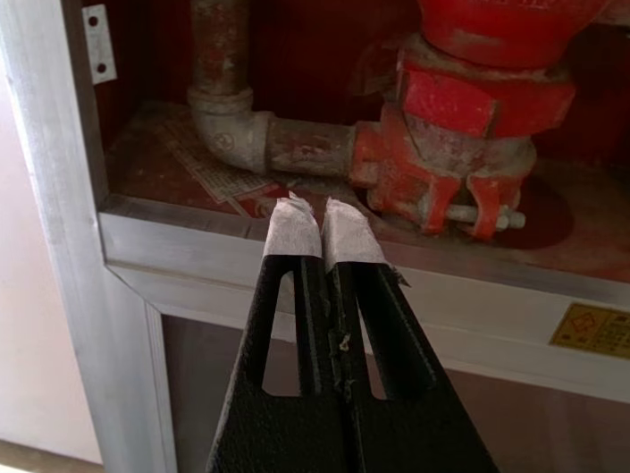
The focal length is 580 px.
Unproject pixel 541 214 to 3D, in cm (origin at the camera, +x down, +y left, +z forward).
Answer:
(-1.4, -14.1, 37.6)

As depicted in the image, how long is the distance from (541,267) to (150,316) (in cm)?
23.9

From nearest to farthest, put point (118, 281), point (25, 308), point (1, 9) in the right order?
point (1, 9)
point (118, 281)
point (25, 308)

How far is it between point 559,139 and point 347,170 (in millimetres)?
172

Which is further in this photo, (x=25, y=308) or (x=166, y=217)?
(x=25, y=308)

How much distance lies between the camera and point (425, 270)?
31.9 centimetres

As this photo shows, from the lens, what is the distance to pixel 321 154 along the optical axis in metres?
0.363

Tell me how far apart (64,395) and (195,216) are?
0.669 m

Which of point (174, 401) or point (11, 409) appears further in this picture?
point (11, 409)

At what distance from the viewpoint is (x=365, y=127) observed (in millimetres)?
363

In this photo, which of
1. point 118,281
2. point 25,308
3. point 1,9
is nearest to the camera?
point 1,9

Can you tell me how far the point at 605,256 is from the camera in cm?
34.5

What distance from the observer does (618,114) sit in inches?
16.31

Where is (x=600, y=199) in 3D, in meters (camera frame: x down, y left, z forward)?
(-0.024, -0.185, 0.394)

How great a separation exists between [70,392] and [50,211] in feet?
2.040

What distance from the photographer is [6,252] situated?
682 mm

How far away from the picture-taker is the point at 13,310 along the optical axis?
0.750 meters

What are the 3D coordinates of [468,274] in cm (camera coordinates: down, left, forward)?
(2.0, -8.2, 31.9)

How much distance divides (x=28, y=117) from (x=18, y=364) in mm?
666

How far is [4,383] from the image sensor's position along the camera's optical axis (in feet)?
2.862

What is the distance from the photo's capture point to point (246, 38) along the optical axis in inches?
13.42

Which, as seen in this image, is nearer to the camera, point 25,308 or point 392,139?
point 392,139
